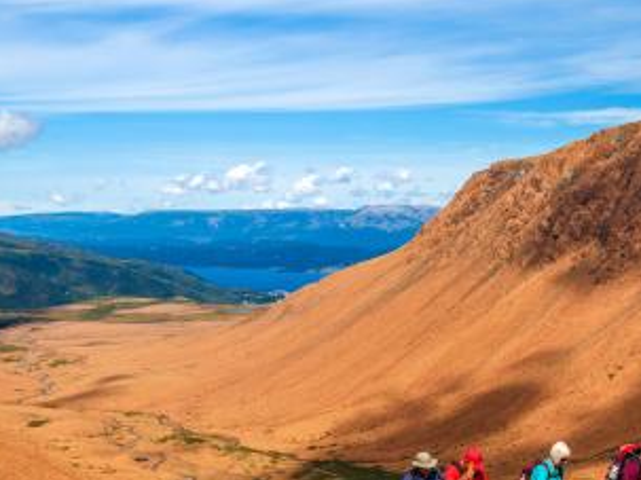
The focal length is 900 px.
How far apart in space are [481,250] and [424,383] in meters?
20.6

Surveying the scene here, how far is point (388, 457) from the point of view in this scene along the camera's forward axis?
4600 centimetres

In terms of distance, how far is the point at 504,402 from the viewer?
157 feet

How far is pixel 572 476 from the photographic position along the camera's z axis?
1281 inches

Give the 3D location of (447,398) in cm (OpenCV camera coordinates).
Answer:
(724, 912, 5212)

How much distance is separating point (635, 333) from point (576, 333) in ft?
16.1

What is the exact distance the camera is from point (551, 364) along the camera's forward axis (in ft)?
165

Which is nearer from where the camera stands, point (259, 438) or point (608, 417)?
point (608, 417)

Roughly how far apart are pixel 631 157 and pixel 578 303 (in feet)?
51.8

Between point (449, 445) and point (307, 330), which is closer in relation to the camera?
point (449, 445)

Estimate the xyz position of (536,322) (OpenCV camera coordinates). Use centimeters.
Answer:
(1338, 514, 5661)

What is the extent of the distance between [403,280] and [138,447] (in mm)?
35931

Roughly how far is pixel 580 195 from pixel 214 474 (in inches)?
1450

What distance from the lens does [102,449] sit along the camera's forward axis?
46100mm

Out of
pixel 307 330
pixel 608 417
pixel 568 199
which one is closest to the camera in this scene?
pixel 608 417

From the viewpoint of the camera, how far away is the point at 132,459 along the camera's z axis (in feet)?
145

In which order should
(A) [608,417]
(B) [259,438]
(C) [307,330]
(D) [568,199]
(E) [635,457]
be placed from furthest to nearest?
(C) [307,330] > (D) [568,199] > (B) [259,438] > (A) [608,417] > (E) [635,457]

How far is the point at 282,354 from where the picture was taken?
75.0 m

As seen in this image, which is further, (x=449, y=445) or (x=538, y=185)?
(x=538, y=185)

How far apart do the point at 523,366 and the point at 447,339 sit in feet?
31.5

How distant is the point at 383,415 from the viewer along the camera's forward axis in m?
53.1

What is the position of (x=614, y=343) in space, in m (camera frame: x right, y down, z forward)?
(15.58, 5.51, 48.54)

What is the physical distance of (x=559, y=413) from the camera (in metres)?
43.9
